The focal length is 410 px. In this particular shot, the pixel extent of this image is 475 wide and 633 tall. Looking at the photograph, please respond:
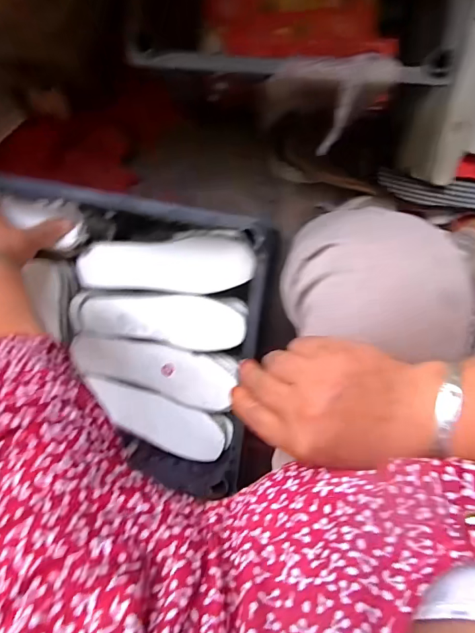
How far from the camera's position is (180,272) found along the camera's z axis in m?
0.545

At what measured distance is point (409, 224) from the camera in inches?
11.18

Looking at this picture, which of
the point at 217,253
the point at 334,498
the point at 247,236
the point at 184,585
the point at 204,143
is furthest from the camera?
the point at 204,143

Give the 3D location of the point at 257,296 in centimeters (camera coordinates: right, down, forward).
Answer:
(2.5, -2.2, 46.9)

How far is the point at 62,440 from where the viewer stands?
0.901 feet

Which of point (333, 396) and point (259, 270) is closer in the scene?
point (333, 396)

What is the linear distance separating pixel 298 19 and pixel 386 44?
0.129m

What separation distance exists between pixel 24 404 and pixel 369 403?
229 millimetres

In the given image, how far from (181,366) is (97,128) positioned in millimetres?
434

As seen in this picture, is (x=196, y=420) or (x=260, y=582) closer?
(x=260, y=582)

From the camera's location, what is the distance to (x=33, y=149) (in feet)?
2.432

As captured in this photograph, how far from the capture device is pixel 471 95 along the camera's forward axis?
0.558 meters

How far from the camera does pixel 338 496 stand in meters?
0.226

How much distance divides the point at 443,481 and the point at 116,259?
0.458 metres

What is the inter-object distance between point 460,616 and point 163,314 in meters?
0.454

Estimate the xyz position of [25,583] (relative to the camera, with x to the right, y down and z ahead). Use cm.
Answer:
(-9.5, 12.1, 19.4)

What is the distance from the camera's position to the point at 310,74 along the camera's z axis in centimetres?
42.0

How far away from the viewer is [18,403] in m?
0.292

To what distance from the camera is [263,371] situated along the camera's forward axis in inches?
10.83

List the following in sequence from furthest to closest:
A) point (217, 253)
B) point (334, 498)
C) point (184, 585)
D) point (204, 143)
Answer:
point (204, 143)
point (217, 253)
point (334, 498)
point (184, 585)

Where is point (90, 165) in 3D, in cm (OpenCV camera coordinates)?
(-24.4, -25.5, 72.4)

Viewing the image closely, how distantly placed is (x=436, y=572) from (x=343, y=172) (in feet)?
1.877
